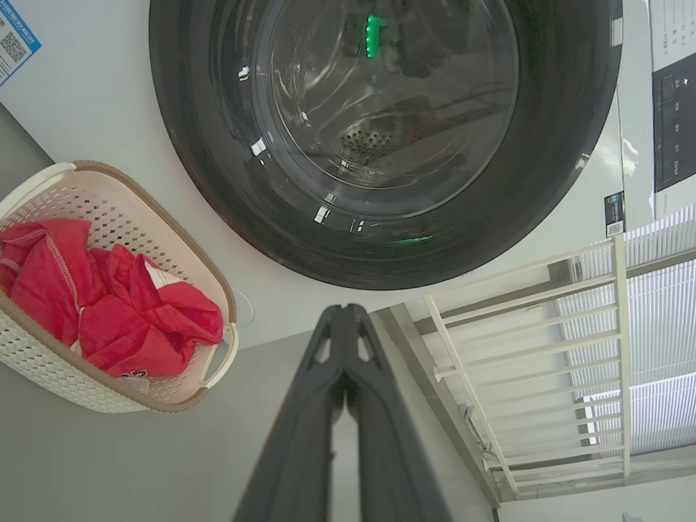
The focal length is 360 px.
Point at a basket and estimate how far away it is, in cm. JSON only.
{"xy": [80, 191], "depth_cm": 43.1}
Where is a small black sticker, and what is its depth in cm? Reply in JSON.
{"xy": [614, 211], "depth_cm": 47.5}
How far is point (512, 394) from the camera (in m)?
2.270
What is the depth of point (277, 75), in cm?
42.8
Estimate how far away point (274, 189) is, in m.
0.459
